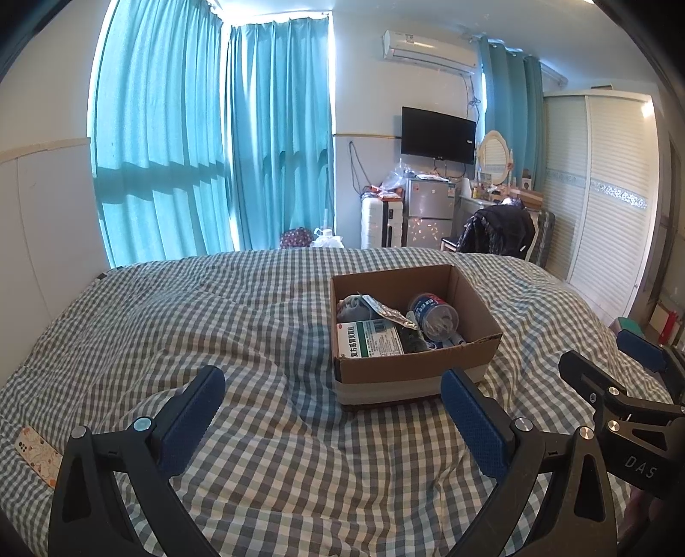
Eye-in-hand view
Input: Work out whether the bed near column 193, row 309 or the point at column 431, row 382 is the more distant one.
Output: It's the bed near column 193, row 309.
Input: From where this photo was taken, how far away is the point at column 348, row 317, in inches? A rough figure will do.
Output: The point at column 348, row 317 sits about 14 in away.
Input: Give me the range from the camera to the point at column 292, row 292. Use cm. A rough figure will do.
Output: Looks like 53 cm.
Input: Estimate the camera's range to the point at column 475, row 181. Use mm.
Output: The camera is 1774 mm from the point at column 475, row 181.
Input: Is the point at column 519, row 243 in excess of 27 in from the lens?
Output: yes
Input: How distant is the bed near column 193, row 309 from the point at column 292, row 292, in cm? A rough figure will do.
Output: Around 20 cm.
